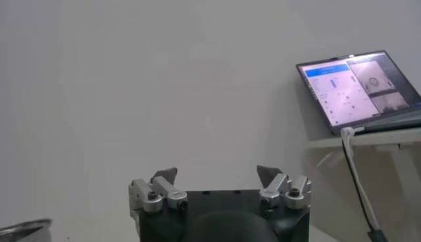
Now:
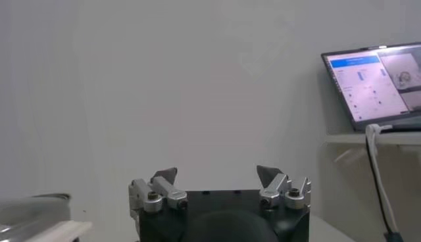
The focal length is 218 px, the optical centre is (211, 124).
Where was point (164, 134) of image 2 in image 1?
[149, 151]
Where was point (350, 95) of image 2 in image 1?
[325, 102]
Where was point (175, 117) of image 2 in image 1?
[159, 133]
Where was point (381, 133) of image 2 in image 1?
[355, 135]
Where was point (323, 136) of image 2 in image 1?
[303, 143]
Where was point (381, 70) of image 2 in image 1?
[352, 77]
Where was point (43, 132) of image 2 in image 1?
[23, 157]
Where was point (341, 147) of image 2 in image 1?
[322, 152]
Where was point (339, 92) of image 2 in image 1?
[315, 99]
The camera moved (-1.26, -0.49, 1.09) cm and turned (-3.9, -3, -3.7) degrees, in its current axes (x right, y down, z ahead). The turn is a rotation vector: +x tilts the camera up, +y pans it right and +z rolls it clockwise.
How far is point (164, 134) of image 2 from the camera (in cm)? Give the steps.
Same point in image 1: (149, 151)
Lens distortion: small
Without the rotation = (149, 151) rotated by (3.9, 3, 3.7) degrees = (160, 132)
Parallax in x = 160 - 164 = -4 px, too small to triangulate
Depth ≈ 58.9 cm
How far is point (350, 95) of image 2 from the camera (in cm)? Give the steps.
Same point in image 1: (325, 102)
Lens distortion: small
Without the rotation = (325, 102) rotated by (3.9, 3, 3.7) degrees = (343, 94)
Parallax in x = 343 - 350 = -7 px, too small to triangulate
Depth ≈ 56.8 cm
